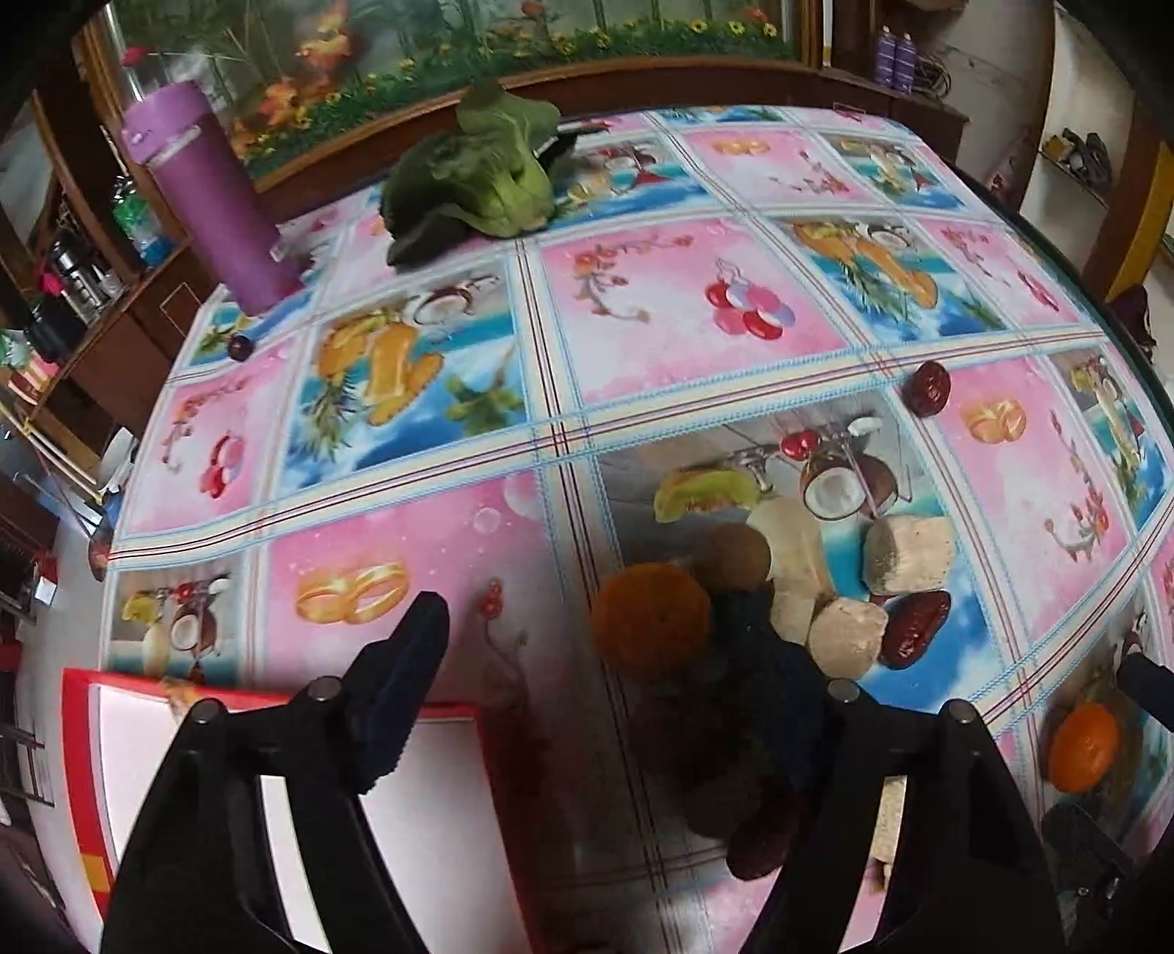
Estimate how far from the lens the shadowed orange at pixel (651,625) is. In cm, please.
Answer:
10.8 cm
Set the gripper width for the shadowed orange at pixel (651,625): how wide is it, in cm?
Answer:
3.1 cm
